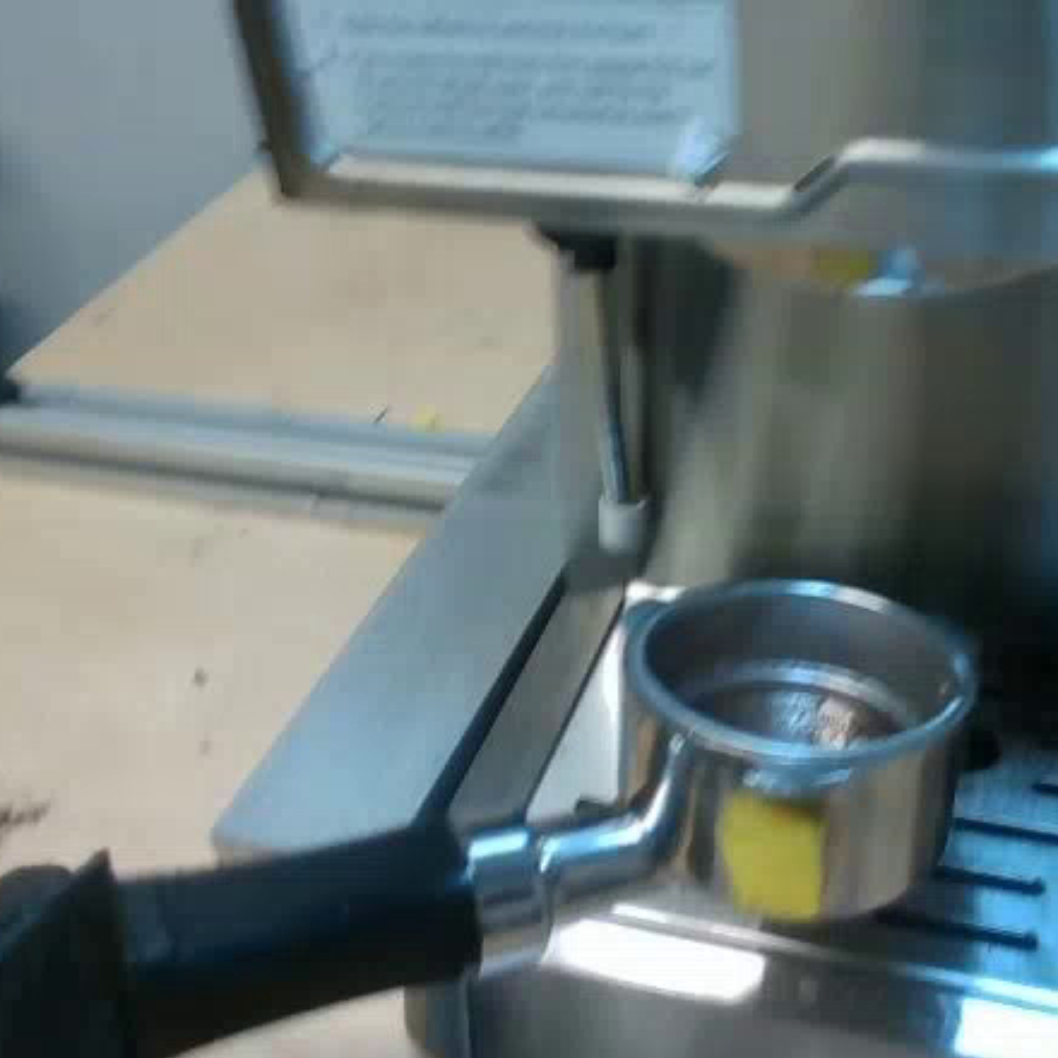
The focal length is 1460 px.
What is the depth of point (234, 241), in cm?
75.7
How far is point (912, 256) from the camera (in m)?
0.233
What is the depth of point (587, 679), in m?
0.408
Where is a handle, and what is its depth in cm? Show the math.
Location: (236, 948)
Endpoints: (284, 858), (312, 1009)
Size in the image = sqrt((312 - 284)**2 + (1009 - 858)**2) = 154 px
Actual size ~ 2.3 cm
Distance = focal length * actual size / size in the image = 1460 * 2.3 / 154 = 21.8 cm
